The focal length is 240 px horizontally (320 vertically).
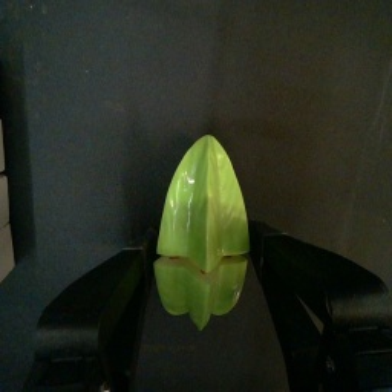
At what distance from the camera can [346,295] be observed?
0.072 m

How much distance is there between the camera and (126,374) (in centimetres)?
9.7

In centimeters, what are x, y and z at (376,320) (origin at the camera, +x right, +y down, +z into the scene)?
(5.4, 2.8, 7.2)

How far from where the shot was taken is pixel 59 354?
69 millimetres

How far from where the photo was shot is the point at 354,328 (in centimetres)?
7.1

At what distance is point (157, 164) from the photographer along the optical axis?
0.148m

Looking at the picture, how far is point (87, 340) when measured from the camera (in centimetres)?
6.9

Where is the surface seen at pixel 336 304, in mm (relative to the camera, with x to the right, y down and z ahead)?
(42, 24, 71)

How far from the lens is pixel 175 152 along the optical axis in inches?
5.77

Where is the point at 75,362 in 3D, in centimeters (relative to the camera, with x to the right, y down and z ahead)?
(-3.5, 3.6, 6.9)

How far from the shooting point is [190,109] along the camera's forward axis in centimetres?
14.4

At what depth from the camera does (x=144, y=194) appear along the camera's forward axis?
151 millimetres
